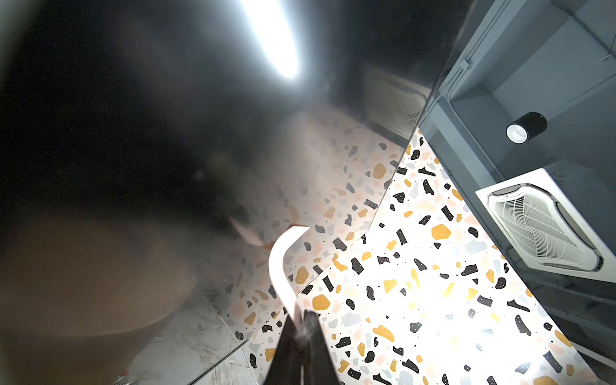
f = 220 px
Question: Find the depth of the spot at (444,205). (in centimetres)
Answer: It's about 76.6cm away.

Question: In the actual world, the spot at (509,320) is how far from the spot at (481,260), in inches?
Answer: Around 7.3in, point to point.

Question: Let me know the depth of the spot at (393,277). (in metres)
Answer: It's 0.734m away.

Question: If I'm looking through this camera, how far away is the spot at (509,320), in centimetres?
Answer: Estimated at 69.6cm.

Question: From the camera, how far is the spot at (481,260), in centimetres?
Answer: The camera is 73.2cm from the spot at (481,260).

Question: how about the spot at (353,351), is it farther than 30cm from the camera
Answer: Yes.

